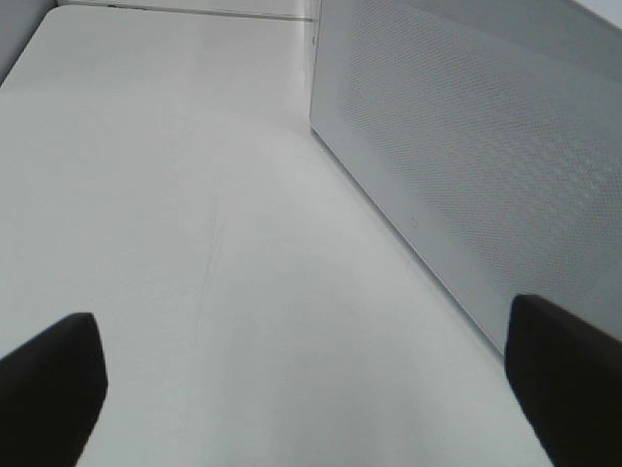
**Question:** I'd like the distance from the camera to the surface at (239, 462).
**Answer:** 34.0 centimetres

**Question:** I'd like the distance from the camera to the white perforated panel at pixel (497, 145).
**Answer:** 32.3 centimetres

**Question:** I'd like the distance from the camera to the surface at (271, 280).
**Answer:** 42.8 centimetres

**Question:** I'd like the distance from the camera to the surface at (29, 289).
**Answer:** 40.6 centimetres

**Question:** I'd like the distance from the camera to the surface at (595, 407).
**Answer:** 9.2 centimetres

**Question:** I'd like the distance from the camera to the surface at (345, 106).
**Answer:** 46.5 centimetres

